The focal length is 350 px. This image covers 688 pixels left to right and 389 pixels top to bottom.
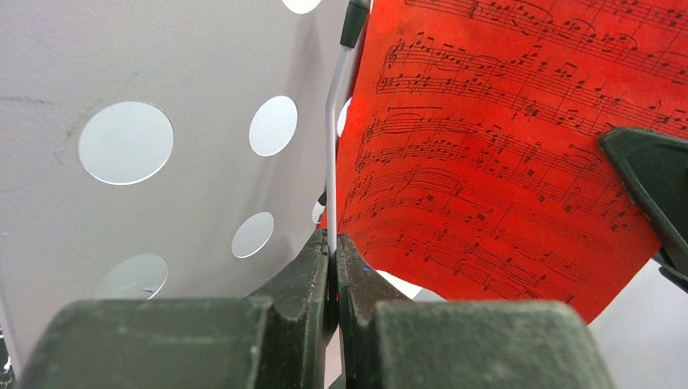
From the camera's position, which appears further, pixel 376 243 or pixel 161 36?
pixel 376 243

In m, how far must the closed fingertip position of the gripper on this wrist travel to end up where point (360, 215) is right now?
0.05

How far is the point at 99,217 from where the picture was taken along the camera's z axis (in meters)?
0.09

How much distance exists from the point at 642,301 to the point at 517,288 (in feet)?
1.97

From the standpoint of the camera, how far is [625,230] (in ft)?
0.59

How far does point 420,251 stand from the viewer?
0.753ft

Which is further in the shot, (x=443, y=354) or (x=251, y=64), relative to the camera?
(x=251, y=64)

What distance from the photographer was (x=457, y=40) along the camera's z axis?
15.4 cm

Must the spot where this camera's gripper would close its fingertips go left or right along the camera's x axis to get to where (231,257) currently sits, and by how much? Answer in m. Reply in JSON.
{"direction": "left", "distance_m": 0.041}

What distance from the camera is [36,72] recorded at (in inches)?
2.72

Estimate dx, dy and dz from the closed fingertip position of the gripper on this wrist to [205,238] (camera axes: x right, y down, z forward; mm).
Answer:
(-45, -3, -23)

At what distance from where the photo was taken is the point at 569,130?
6.88 inches

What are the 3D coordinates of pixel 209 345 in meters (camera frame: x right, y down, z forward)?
(-0.011, 0.013, 0.031)

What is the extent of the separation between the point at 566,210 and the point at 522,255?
0.04 m

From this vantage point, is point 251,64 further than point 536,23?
No

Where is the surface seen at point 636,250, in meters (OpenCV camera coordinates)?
(0.155, 0.027, 0.179)

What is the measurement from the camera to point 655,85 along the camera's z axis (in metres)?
0.16

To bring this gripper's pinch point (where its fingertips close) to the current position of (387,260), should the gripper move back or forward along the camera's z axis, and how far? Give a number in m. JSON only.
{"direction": "forward", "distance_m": 0.087}

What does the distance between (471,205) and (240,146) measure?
5.75 inches

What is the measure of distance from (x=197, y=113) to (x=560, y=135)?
6.80 inches

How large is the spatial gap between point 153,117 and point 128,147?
0.01 m

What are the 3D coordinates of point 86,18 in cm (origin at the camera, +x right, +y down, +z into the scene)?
(-5.1, -3.7, 7.0)

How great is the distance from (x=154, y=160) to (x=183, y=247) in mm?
36

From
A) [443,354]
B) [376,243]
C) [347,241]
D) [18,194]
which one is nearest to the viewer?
[443,354]

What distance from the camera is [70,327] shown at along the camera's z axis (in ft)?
0.10

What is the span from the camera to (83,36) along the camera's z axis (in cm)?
7.1

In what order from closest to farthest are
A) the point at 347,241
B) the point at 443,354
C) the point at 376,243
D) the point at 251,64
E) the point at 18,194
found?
the point at 443,354, the point at 18,194, the point at 251,64, the point at 347,241, the point at 376,243
